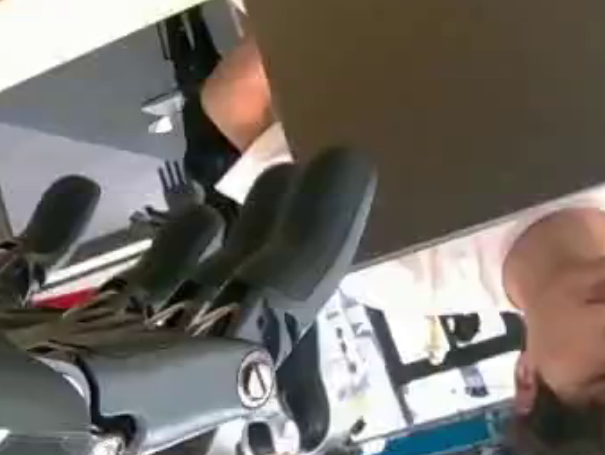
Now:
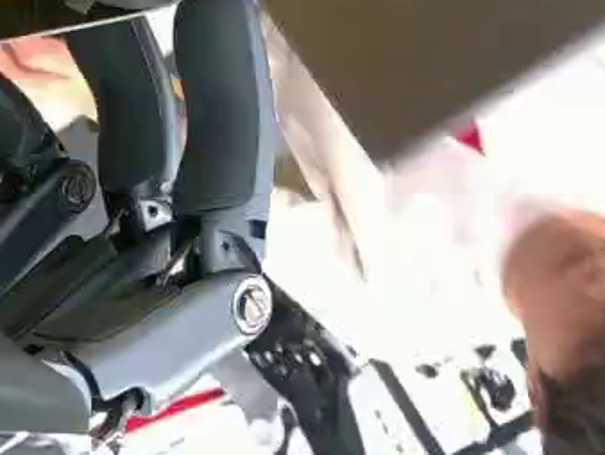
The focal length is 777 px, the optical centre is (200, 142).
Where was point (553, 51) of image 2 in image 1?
[521, 202]
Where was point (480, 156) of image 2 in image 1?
hidden
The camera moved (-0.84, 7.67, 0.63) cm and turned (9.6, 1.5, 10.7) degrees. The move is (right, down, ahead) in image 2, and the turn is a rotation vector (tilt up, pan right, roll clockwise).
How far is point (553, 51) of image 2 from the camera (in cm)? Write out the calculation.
In image 1: (521, 202)
Lens distortion: small
Corrected for the turn = (521, 202) rotated by (-9.6, -1.5, -10.7) degrees = (522, 273)
Parallax in y = 273 − 51 = 222 px
Pixels from centre = 273 − 142 = 131 px
Depth = (focal length × move down − pixels from centre × move ahead) / parallax = (777 × 7.67 − 131 × 0.63) / 222 = (5959.59 − 82.53) / 222 = 5877.06 / 222 = 26.5 cm
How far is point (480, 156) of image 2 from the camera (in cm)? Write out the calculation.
In image 1: hidden, so can't triangulate
Depth by eye ≈ 83.4 cm
